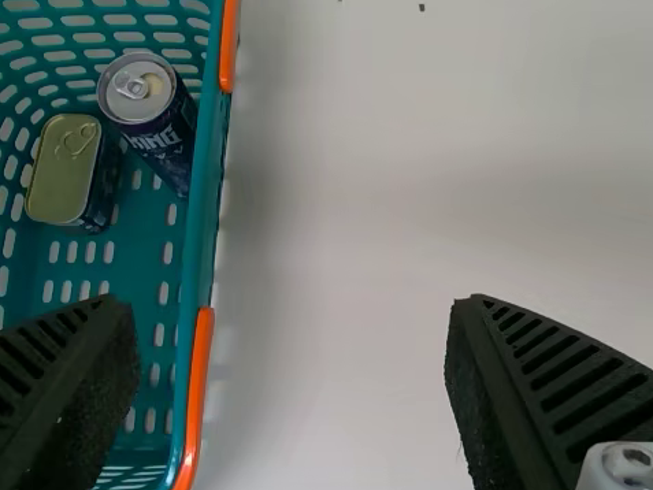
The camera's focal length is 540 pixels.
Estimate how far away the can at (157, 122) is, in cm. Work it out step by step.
True size ≈ 5.4 cm
Edge pixels: (130, 145), (190, 96)
Apparent size = √((190 − 130)² + (145 − 96)²) = 77 px
Distance = focal length × true size / apparent size = 540 × 5.4 / 77 = 37.9 cm
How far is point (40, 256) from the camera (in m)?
0.490
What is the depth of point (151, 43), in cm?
43.2
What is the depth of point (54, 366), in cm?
9.0
